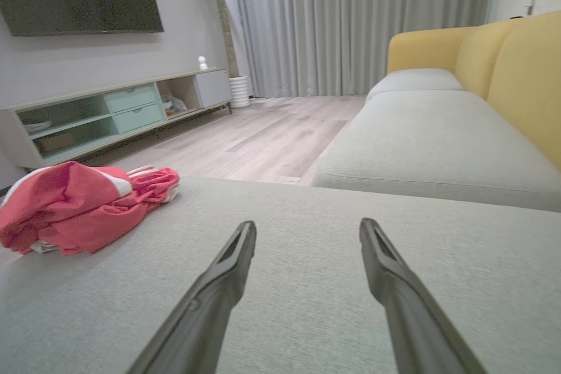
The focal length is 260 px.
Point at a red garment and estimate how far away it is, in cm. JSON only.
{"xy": [76, 204], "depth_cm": 33.7}
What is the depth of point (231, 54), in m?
3.18
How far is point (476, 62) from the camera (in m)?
1.51
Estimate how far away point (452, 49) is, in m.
2.25
